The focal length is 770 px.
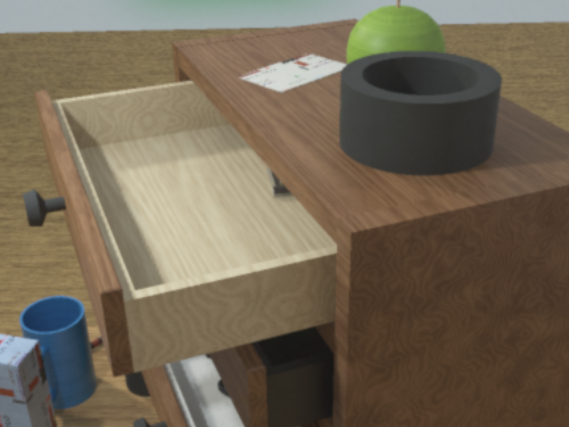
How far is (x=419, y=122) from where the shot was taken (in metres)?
0.470

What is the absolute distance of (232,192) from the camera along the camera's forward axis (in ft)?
2.098

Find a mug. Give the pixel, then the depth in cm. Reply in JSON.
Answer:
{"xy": [63, 348], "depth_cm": 87.0}

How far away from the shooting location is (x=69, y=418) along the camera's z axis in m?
0.896

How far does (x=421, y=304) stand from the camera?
47.2 centimetres

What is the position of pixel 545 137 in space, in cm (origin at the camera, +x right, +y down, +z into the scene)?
(18.0, -5.3, 53.6)

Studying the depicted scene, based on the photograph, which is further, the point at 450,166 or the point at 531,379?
the point at 531,379

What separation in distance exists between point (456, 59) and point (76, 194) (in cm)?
27.6

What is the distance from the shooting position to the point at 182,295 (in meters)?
0.438

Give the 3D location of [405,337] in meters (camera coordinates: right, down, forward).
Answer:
(0.075, 0.077, 0.480)

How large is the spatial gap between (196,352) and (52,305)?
1.680 ft

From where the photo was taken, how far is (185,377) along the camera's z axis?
804 millimetres

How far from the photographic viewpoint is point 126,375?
926 millimetres

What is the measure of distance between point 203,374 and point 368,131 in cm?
41.1

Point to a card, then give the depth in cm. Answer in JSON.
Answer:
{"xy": [293, 72], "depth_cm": 66.2}

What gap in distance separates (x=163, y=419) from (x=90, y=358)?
0.775ft

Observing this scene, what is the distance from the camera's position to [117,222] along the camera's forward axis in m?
0.600

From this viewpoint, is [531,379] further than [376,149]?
Yes

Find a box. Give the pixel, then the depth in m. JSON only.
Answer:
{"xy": [23, 414], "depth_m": 0.740}
